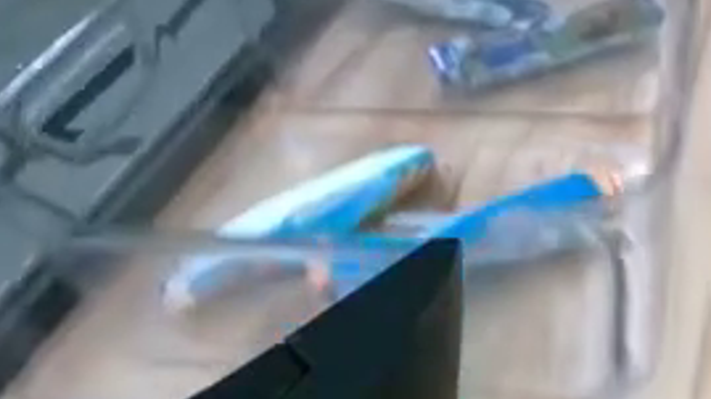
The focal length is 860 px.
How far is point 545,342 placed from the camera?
0.329 meters

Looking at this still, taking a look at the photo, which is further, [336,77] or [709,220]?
[336,77]

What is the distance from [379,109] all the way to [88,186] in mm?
152

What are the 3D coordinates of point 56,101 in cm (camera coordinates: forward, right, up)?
(37.3, -11.7, 4.0)

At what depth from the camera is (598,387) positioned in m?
0.308

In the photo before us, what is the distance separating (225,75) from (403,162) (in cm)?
13.2

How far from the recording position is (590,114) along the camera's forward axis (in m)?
0.426

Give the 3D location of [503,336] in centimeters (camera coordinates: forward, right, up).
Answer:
(33.7, 5.8, -5.4)

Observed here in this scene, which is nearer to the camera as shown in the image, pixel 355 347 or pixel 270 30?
pixel 355 347

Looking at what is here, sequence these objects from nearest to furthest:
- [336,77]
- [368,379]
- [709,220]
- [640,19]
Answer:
[368,379]
[709,220]
[640,19]
[336,77]

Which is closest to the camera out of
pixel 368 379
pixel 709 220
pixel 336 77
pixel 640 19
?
pixel 368 379

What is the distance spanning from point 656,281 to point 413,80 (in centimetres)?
20.1

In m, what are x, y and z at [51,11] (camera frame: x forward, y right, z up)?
(2.792, -0.902, 0.576)

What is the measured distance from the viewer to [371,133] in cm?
45.9

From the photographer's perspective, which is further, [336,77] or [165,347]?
[336,77]

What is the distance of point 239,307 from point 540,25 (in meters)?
0.225

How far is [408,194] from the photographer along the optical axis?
1.352 feet

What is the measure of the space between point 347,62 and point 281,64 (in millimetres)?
40

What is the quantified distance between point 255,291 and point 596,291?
14.5cm

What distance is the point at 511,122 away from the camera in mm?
436

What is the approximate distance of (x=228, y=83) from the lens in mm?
483

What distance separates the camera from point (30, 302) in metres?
0.391

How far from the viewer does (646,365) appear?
1.015 ft
